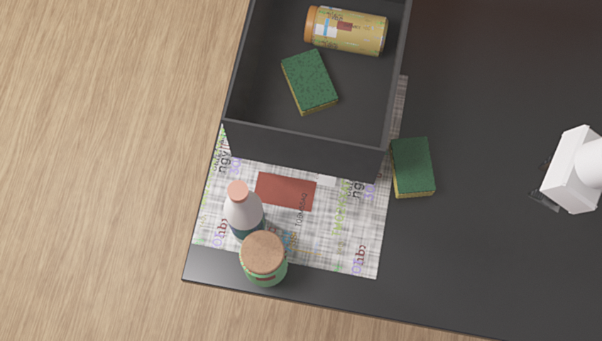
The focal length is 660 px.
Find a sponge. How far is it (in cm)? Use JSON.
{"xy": [309, 82], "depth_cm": 120.1}
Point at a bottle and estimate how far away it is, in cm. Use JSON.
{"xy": [243, 211], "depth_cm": 97.3}
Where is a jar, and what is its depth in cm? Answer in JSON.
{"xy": [263, 258], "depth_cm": 100.8}
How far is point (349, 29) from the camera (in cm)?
118.8
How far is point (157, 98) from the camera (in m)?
2.174
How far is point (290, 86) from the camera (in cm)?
121.0
